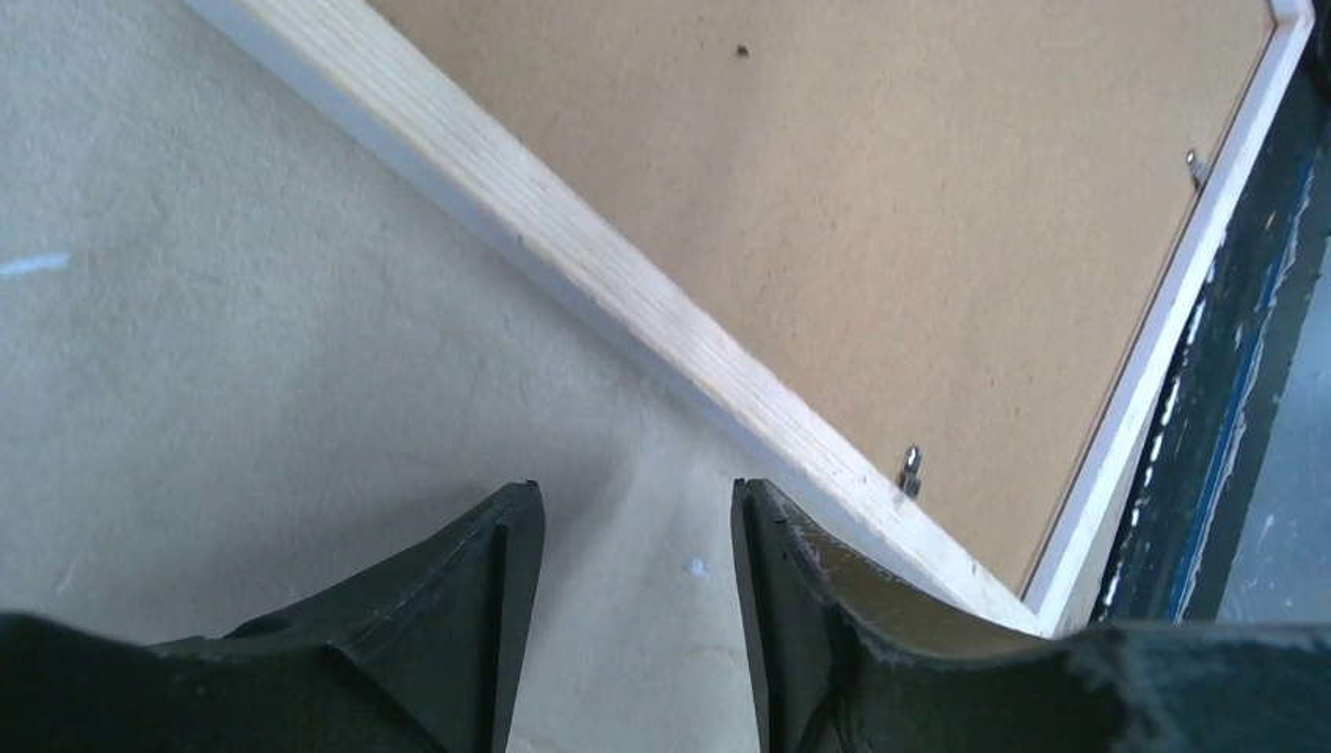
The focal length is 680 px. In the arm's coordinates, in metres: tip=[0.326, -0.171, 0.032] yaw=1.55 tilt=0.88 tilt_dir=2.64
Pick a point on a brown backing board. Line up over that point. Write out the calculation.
Brown backing board: pixel (898, 184)
Going straight down, the gripper lands at: (605, 479)
Error right in the picture: about 0.091 m
Error up in the picture: about 0.080 m
Picture right, in the arm's axes = (cos(yaw), sin(yaw)) = (cos(1.55), sin(1.55)) = (0.021, 1.000)
Picture up, in the arm's axes = (-sin(yaw), cos(yaw)) = (-1.000, 0.021)
Move = error right * picture right + error up * picture up = 0.091 * (0.021, 1.000) + 0.080 * (-1.000, 0.021) = (-0.078, 0.093) m
Goal = tip + move = (0.326, -0.171) + (-0.078, 0.093) = (0.248, -0.078) m
Length of the move = sqrt((-0.078)^2 + 0.093^2) = 0.121 m
Already lined up (within 0.02 m)? 0.121 >= 0.02, so no
